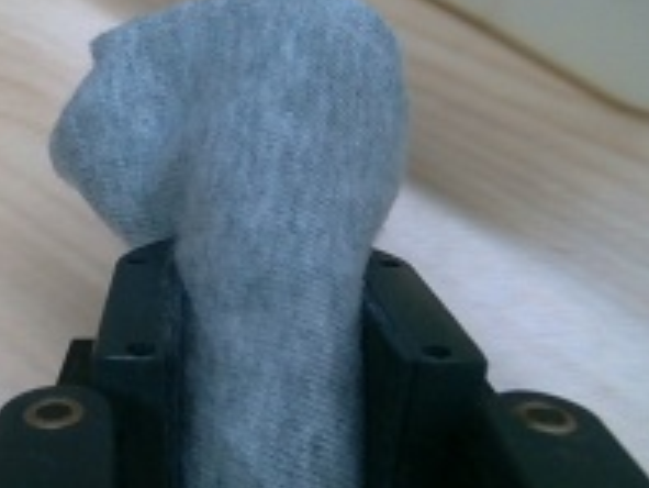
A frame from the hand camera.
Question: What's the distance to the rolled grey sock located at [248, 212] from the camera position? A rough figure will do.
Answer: ~0.08m

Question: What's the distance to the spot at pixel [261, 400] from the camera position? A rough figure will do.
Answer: ~0.08m

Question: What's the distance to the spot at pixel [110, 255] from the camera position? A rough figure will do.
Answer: ~0.15m

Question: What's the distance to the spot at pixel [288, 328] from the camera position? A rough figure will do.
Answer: ~0.08m

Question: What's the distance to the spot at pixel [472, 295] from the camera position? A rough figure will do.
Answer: ~0.16m

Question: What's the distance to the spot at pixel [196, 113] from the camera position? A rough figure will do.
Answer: ~0.09m

